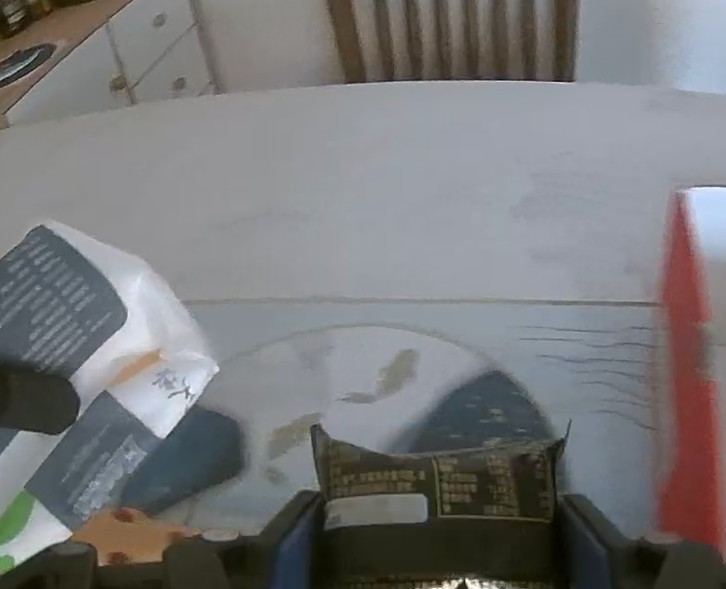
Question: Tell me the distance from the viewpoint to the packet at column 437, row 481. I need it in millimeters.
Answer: I'd estimate 128 millimeters.

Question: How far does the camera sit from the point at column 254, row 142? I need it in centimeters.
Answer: Roughly 62.8 centimeters.

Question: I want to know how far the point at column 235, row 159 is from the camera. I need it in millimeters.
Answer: Looks like 612 millimeters.

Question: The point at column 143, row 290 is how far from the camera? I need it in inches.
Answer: It's roughly 8.4 inches from the lens.

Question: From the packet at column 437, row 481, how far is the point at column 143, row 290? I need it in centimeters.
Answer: I get 12.6 centimeters.

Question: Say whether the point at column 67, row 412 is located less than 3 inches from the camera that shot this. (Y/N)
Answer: N

